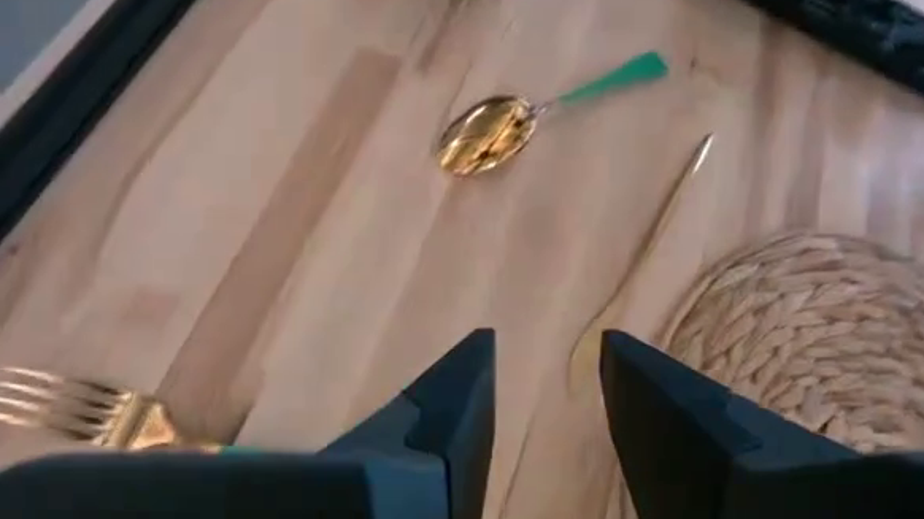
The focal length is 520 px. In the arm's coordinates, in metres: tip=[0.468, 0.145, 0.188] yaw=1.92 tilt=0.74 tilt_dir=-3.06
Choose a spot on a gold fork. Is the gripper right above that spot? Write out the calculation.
Gold fork: pixel (69, 405)
Where the gripper would land: (450, 418)
Gap right in the picture ≈ -0.177 m
Gap up in the picture ≈ 0.002 m
Picture right, in the arm's axes = (cos(yaw), sin(yaw)) = (cos(1.92), sin(1.92)) = (-0.342, 0.940)
Picture up, in the arm's axes = (-sin(yaw), cos(yaw)) = (-0.940, -0.342)
Move = gap right * picture right + gap up * picture up = -0.177 * (-0.342, 0.940) + 0.002 * (-0.940, -0.342) = (0.059, -0.167) m
Target = tip + move = (0.468, 0.145) + (0.059, -0.167) = (0.527, -0.022) m
Length of the move = sqrt(0.059^2 + (-0.167)^2) = 0.177 m
Lined up (within 0.02 m)? 0.177 >= 0.02, so no
